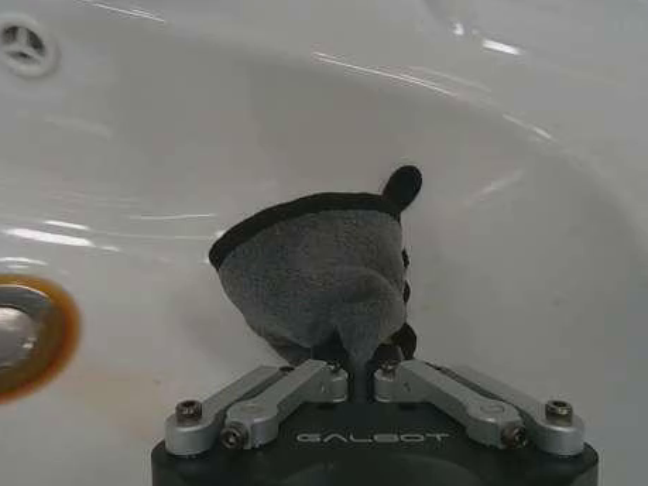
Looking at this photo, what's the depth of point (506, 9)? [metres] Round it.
0.28 metres

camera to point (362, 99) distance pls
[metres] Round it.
0.25 metres

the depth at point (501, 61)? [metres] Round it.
0.27 metres

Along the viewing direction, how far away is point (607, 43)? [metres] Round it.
0.29 metres

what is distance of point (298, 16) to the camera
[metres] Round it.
0.25 metres

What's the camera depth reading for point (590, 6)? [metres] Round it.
0.28 metres

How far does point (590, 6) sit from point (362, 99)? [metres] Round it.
0.14 metres

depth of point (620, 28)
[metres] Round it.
0.29 metres

